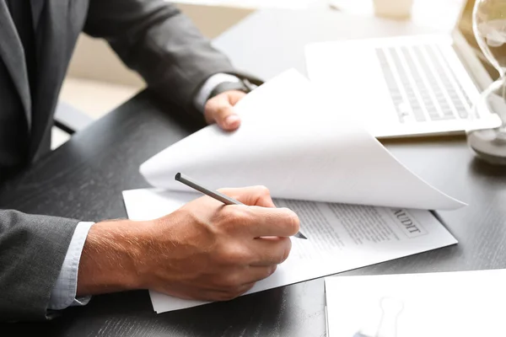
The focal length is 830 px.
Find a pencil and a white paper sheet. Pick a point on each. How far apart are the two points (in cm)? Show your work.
Pencil: pixel (215, 195), depth ≈ 70.1 cm
White paper sheet: pixel (323, 234), depth ≈ 73.8 cm
Difference in the image plane ≈ 10.1 cm
Depth difference = 73.8 − 70.1 = 3.7 cm
Total distance = √(difference in the image plane² + depth difference²) = √(10.1² + 3.7²) = 10.8 cm
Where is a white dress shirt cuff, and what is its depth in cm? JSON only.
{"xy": [70, 273], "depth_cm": 69.5}
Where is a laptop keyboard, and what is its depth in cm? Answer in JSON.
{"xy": [422, 84], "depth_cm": 91.3}
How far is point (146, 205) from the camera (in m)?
0.79
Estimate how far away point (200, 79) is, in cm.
92.6
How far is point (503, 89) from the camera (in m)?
0.80
